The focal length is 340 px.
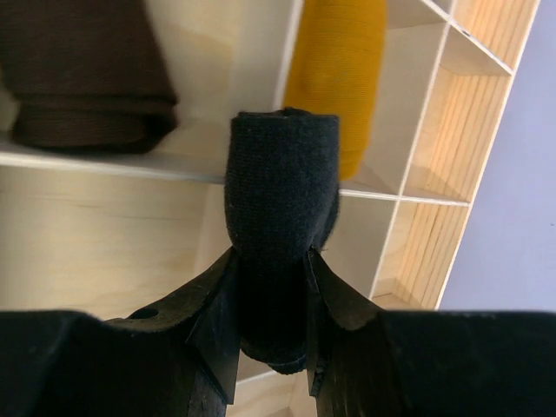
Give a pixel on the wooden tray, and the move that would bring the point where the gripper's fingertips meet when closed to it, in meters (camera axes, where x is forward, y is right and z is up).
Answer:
(417, 130), offset (0.062, 0.087, 0.066)

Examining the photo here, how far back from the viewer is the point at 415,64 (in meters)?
0.21

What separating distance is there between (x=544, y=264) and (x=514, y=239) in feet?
0.09

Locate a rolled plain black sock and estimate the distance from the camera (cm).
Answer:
[280,191], 11.4 cm

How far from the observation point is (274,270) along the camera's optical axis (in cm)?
12.2

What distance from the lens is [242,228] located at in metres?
0.12

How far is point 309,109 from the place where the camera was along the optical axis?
168mm

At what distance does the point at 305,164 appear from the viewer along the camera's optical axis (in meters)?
0.12

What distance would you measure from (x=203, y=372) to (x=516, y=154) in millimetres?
320

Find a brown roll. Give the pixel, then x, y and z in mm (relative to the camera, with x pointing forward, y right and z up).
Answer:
(82,78), at (100, -60, 38)

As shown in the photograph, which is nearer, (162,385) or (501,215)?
(162,385)

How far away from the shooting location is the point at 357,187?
0.672 feet

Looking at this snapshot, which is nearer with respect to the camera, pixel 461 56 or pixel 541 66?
pixel 461 56

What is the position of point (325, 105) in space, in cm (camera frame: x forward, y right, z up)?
(16.8, 2.0, 5.0)

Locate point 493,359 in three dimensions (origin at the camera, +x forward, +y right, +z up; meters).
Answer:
(0.031, 0.019, -0.014)

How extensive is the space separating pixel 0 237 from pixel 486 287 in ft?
1.14

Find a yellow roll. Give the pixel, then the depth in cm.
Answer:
[343, 69], 16.5 cm

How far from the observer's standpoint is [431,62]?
204 millimetres

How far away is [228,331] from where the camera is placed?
98 millimetres

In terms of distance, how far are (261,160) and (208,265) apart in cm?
9.8

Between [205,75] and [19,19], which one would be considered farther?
[205,75]
